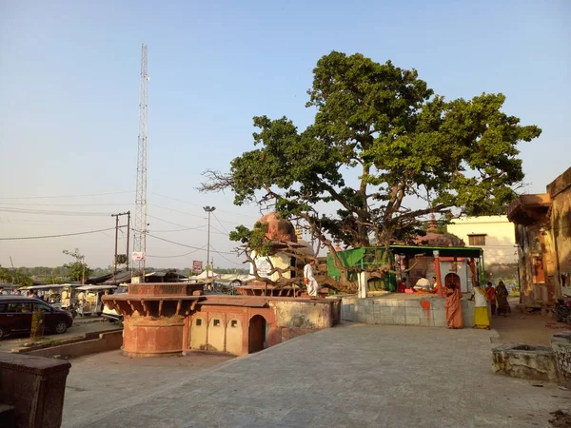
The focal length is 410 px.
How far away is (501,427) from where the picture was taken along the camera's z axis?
14.4 feet

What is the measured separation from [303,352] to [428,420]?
4515 millimetres

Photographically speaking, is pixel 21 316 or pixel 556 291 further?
pixel 21 316

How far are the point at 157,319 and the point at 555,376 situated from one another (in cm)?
1674

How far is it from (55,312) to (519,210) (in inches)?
934

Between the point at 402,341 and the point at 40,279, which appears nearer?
the point at 402,341

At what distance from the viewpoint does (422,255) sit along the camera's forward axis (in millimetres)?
18422

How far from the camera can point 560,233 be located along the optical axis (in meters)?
16.0

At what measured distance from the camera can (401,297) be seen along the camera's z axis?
14664 mm

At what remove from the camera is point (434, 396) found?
18.3ft

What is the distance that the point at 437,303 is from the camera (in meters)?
12.6

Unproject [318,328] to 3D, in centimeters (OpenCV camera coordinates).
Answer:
(110, 384, 1362)

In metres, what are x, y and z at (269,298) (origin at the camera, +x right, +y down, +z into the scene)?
(-0.61, 3.29, 15.89)

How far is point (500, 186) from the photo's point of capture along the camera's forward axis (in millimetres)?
16250

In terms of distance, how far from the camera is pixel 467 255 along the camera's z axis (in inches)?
687

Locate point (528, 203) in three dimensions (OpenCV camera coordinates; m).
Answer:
(10.38, -0.47, 17.38)

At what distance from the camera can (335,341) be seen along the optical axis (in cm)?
1028

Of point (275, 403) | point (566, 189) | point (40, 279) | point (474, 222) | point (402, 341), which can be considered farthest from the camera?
point (40, 279)

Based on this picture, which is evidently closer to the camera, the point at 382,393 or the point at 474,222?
the point at 382,393

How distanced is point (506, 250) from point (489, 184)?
22826mm

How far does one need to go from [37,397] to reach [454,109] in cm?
1752

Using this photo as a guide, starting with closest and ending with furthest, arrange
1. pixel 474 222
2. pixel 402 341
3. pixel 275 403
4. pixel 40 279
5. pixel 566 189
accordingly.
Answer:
pixel 275 403 < pixel 402 341 < pixel 566 189 < pixel 474 222 < pixel 40 279

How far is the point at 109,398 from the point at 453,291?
1103cm
